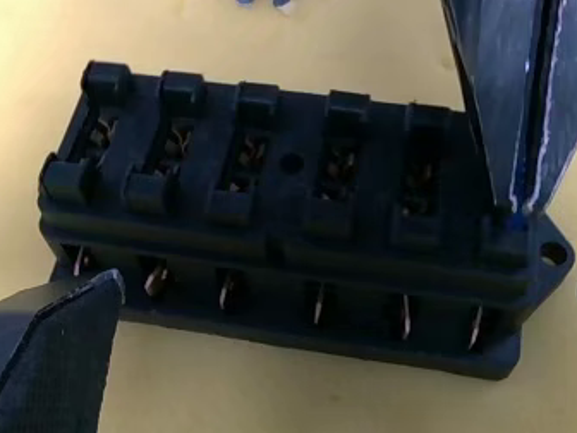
[INFO] greater camera distance (point column 534, row 365, point column 236, row 40): point column 236, row 40
[INFO] the fuse box seen at column 291, row 215 depth value: 5.1 inches
[INFO] distance between the fuse box seen at column 291, row 215 and point column 534, row 365: 2.4 inches
[INFO] viewer distance to point column 133, row 260: 5.7 inches
[INFO] measured depth of point column 225, row 234: 5.1 inches
